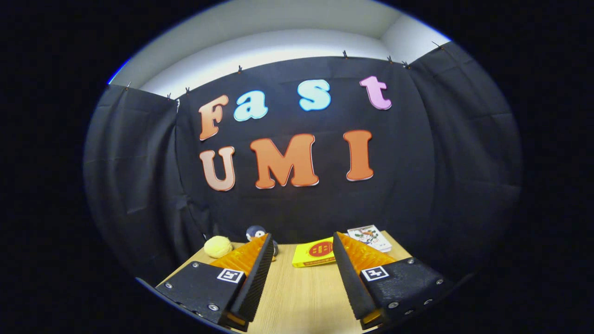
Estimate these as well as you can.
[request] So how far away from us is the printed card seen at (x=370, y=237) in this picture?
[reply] 590 millimeters.
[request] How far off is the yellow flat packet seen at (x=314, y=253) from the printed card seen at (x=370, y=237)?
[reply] 263 millimeters.
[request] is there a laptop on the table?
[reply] no, there's no laptop on the table.
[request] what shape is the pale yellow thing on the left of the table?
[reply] roundish, like a ball
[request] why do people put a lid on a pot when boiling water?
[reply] the lid keeps heat in so the water boils faster.
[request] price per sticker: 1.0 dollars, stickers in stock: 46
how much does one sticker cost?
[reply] 1.0 dollars
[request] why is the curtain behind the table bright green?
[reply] the curtain is actually black, not green.
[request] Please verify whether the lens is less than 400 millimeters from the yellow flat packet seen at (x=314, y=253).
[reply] Nope.
